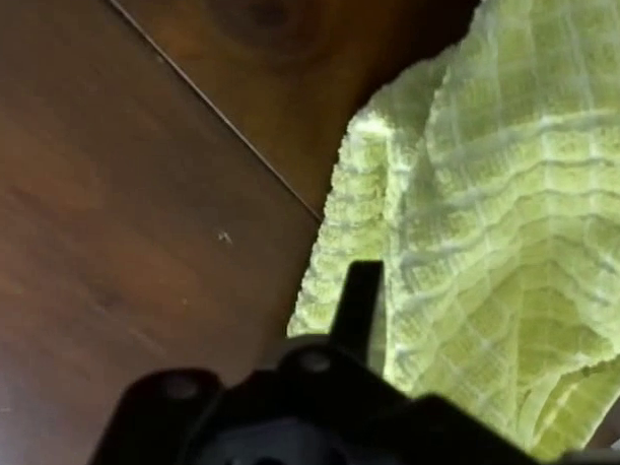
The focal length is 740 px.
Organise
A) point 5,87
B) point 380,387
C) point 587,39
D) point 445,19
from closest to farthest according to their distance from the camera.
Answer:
1. point 380,387
2. point 587,39
3. point 5,87
4. point 445,19

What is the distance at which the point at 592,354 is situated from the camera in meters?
0.195

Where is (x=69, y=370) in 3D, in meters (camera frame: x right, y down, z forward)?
(-0.074, 0.043, 0.255)

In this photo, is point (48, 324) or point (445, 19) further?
point (48, 324)

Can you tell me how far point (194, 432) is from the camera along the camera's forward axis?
103 millimetres

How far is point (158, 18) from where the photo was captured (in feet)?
0.618

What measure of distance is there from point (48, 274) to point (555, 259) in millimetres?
141

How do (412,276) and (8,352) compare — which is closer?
(412,276)

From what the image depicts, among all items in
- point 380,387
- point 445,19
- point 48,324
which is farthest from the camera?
point 48,324

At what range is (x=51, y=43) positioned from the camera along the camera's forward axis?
0.184 m

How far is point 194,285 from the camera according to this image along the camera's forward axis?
25.1cm

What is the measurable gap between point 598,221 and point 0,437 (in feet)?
0.656

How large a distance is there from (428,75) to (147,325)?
121 mm

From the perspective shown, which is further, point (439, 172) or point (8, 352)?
point (8, 352)

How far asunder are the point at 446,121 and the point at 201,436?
0.106 m

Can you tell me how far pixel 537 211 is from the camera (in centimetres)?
17.9

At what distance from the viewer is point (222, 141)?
0.218 metres

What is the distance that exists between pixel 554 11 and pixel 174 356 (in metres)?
0.172

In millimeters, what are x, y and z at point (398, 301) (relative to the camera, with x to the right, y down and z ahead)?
(22, 17, 186)

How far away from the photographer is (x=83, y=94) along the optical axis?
7.69 inches

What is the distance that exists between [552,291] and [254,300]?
11.2cm

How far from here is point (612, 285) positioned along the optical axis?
0.593 feet

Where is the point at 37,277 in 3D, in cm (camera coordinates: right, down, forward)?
(-7.4, 1.2, 22.6)
